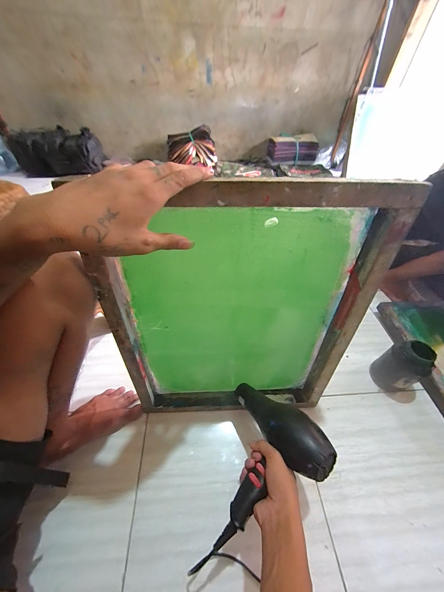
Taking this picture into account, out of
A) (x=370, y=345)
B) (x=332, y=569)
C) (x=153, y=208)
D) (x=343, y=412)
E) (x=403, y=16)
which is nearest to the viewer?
(x=153, y=208)

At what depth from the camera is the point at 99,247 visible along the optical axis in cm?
20.5

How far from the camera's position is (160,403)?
58.5 cm

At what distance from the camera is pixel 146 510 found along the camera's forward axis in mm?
469

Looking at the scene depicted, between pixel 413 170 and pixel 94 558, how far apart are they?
3.122 m

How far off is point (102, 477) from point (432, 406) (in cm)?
87.4

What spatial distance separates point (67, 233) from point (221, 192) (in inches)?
6.62

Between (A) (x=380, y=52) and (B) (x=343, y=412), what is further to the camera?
(A) (x=380, y=52)

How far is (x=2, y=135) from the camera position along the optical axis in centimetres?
168.2

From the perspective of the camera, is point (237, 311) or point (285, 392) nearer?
point (237, 311)

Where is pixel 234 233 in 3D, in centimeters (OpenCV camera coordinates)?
(1.9, -9.5, 33.5)

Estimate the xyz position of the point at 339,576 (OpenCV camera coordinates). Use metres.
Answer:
(0.218, 0.520, 0.410)

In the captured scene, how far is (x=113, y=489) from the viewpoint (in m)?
0.492

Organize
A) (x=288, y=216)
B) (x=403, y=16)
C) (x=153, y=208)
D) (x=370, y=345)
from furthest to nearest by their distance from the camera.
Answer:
(x=403, y=16)
(x=370, y=345)
(x=288, y=216)
(x=153, y=208)

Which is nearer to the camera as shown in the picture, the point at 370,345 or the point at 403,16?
the point at 370,345

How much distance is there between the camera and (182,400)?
0.592 metres

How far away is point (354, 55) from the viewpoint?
1.584m

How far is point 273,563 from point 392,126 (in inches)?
107.20

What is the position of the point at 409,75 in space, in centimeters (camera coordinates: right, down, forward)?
(137.9, -161.6, 162.5)

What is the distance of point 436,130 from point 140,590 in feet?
10.249

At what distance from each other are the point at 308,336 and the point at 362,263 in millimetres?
189

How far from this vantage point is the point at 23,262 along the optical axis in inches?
8.02

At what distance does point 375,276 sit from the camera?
1.144 ft
